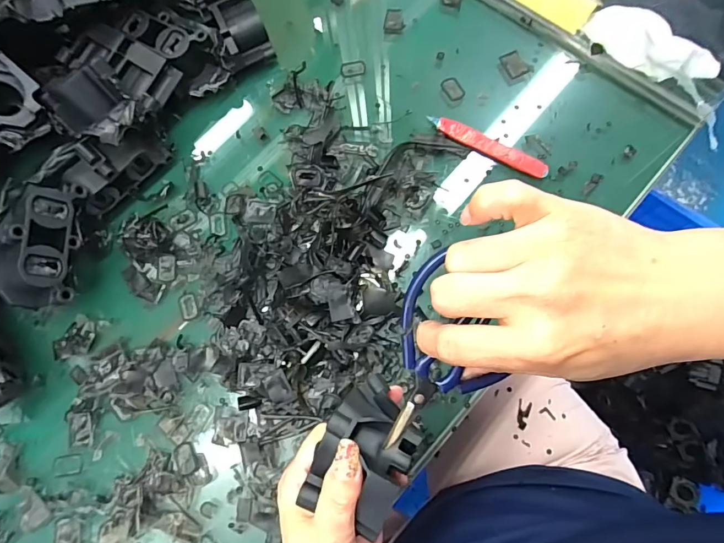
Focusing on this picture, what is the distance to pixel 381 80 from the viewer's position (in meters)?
0.434

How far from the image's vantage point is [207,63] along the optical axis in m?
0.425

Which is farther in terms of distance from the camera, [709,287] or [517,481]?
[517,481]

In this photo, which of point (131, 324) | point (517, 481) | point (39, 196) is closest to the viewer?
point (39, 196)

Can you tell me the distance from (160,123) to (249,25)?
0.126m

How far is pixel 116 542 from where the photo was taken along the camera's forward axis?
13.35 inches

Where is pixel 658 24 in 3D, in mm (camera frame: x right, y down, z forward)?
(268, -223, 393)

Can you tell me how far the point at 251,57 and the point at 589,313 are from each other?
0.401 m

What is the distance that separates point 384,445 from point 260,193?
0.260m

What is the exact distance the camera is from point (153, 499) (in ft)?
1.130

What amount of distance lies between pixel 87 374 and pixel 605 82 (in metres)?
0.538

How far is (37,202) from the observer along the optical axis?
1.114 ft

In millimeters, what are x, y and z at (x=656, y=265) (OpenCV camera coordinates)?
(122, -2, 180)

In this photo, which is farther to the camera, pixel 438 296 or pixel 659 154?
pixel 659 154

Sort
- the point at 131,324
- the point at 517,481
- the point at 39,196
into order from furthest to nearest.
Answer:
the point at 517,481 > the point at 131,324 > the point at 39,196

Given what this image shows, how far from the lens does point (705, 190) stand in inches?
51.69

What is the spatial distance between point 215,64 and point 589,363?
41.5 cm

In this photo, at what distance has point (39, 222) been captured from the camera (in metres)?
0.337

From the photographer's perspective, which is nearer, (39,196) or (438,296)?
(438,296)

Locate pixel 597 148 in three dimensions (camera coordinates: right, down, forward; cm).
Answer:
(21.7, -11.3, 40.2)

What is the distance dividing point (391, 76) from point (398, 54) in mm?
28

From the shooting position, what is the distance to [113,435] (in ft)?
1.182

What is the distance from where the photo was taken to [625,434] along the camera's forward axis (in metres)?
0.960
